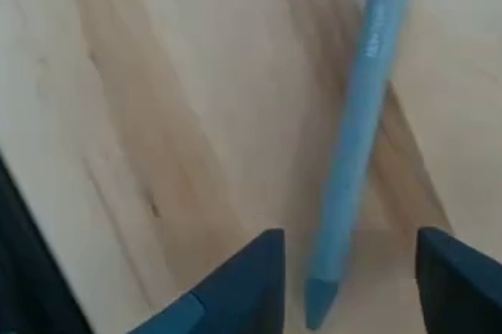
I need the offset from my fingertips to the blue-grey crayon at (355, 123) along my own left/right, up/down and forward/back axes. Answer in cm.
0.1 centimeters left, 2.7 centimeters up and 0.7 centimeters forward.
